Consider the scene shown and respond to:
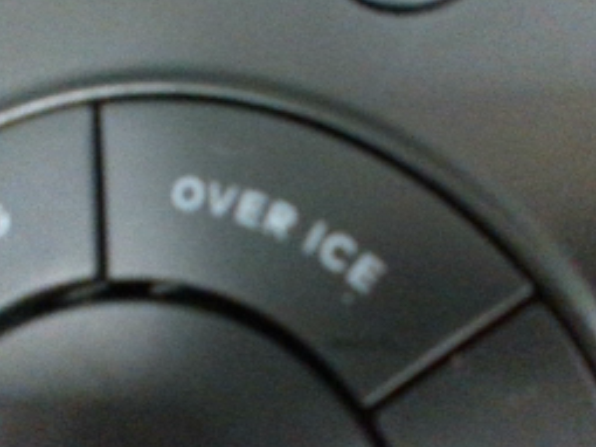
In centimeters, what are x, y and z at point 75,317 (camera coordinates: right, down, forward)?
(-1.6, 0.7, 5.1)

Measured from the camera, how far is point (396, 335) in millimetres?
46

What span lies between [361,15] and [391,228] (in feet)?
0.050

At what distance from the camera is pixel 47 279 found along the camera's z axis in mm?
50

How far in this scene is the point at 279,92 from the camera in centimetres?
4.9

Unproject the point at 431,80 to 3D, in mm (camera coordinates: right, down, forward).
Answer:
(9, -10, 48)

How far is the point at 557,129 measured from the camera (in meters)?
0.046

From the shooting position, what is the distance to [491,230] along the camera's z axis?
0.150 feet

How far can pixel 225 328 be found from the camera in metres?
0.048

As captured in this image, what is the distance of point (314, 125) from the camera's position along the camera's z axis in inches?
1.90

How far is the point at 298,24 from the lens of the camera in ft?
0.164

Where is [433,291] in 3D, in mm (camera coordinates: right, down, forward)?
(9, 4, 45)

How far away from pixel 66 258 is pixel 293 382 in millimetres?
18

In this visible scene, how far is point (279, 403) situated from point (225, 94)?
0.021 metres

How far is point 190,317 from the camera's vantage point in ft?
0.161

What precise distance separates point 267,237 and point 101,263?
0.47 inches

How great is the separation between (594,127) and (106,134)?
3.3cm
